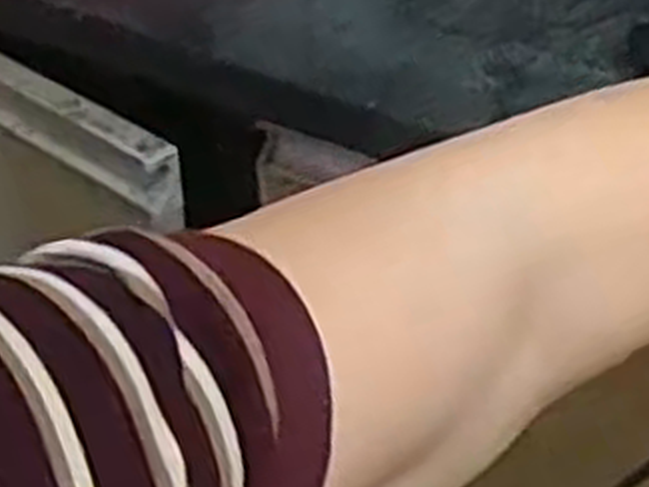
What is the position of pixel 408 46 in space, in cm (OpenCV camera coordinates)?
(4.5, -10.6, 65.7)

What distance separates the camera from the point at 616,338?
13.32 inches

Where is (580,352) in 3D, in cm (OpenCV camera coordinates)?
(7.0, 3.0, 33.6)

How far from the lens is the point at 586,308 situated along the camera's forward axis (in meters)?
0.326

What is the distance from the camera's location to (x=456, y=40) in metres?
0.671

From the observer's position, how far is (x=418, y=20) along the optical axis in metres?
0.680

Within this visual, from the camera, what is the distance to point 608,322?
33.2cm

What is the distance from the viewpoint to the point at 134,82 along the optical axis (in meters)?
0.664

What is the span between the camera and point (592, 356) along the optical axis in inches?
13.36

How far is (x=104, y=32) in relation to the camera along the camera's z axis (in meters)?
0.694

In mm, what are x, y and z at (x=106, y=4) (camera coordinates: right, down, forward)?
(-124, -136, 703)

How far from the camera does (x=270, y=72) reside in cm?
62.4
